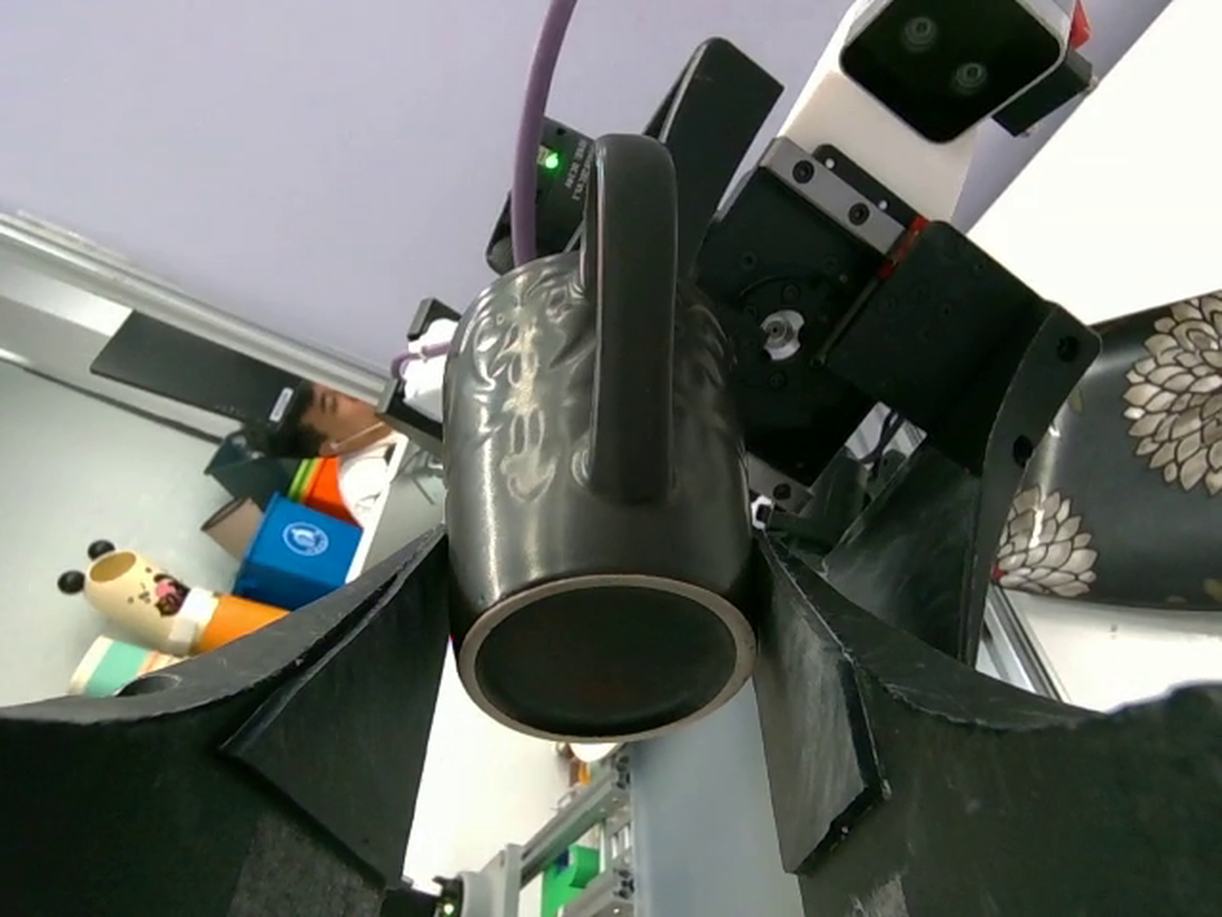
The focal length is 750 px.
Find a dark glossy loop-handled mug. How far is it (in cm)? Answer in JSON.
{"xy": [575, 440], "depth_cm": 12.2}
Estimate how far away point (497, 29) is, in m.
0.612
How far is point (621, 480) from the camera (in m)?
0.116
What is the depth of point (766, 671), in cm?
12.3
